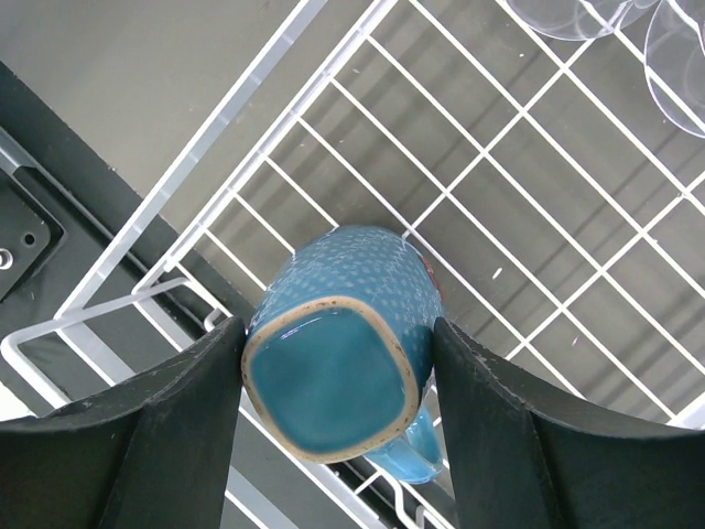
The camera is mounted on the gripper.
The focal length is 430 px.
The point at (176,455) and the point at (170,79) differ in depth, and the closer of them is the point at (176,455).
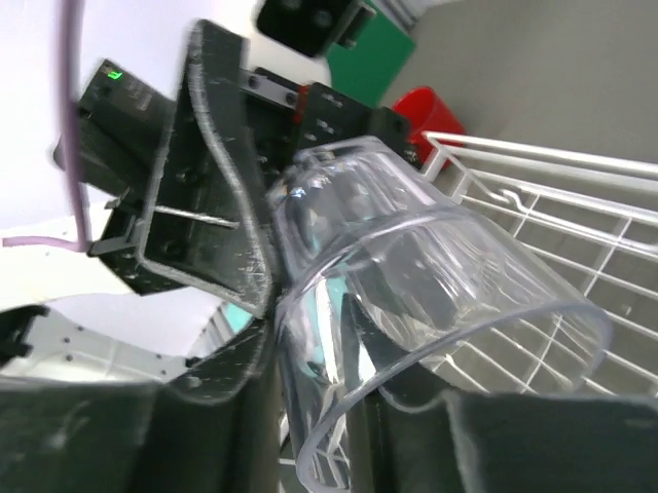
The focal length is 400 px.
The point at (369,380) and the point at (536,391) differ in depth, and the closer of them is the point at (369,380).
